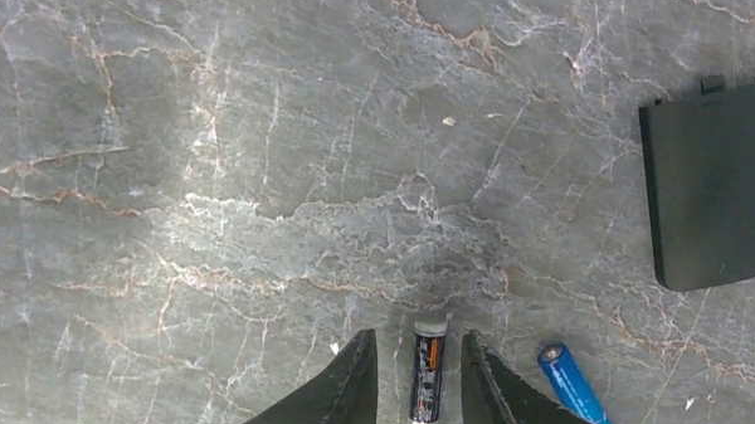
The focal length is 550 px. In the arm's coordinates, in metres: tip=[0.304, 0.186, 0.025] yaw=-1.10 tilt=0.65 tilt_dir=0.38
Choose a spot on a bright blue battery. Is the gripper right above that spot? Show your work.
Bright blue battery: pixel (574, 390)
Going straight down, the gripper lands at: (415, 318)
Gap right in the image: about 0.048 m
Gap up in the image: about -0.021 m
Image right, in the arm's axes = (cos(yaw), sin(yaw)) = (cos(-1.10), sin(-1.10)) = (0.454, -0.891)
Image up, in the arm's axes = (-sin(yaw), cos(yaw)) = (0.891, 0.454)
Move = gap right * image right + gap up * image up = 0.048 * (0.454, -0.891) + (-0.021) * (0.891, 0.454) = (0.003, -0.052) m
Goal = tip + move = (0.304, 0.186) + (0.003, -0.052) = (0.307, 0.134) m
Distance to move = sqrt(0.003^2 + (-0.052)^2) = 0.052 m
Lined up (within 0.02 m)? 0.052 >= 0.02, so no
